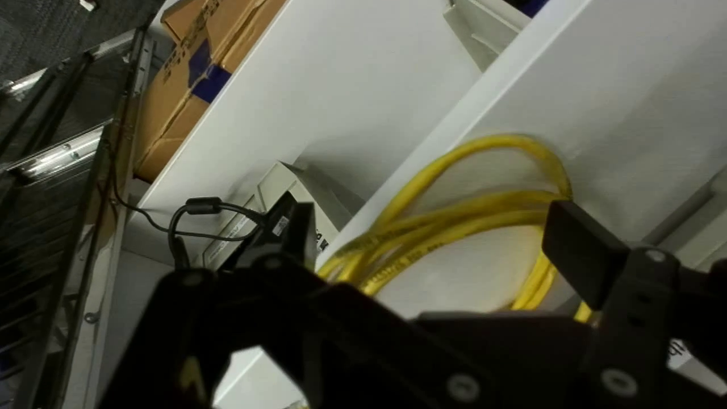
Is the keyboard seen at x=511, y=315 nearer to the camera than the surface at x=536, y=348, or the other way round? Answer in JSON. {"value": null}
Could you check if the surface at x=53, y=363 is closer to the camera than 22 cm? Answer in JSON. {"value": false}
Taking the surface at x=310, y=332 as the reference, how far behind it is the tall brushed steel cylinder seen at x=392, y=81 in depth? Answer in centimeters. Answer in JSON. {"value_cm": null}
